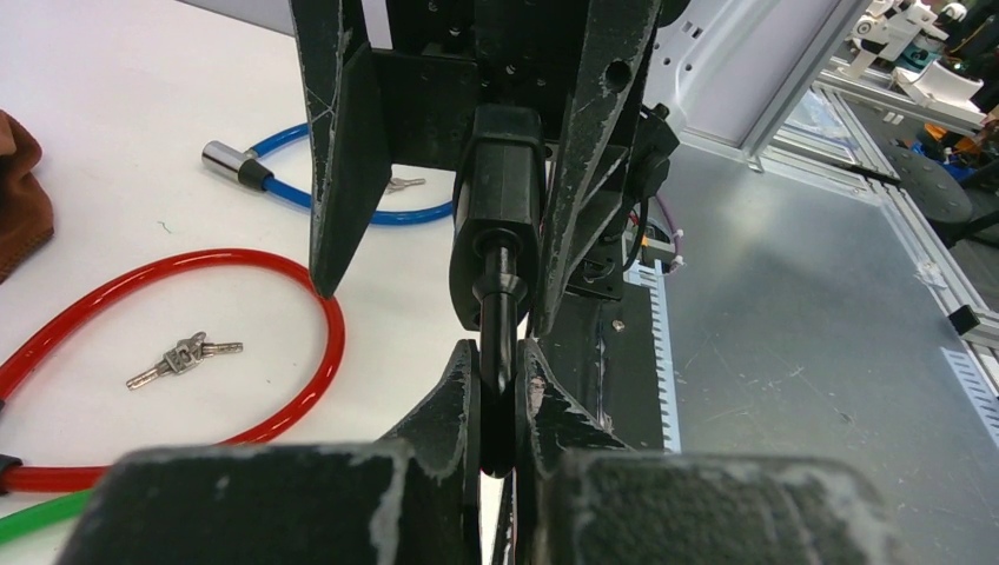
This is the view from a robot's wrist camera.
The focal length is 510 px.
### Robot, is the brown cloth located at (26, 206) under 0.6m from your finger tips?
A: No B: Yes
B

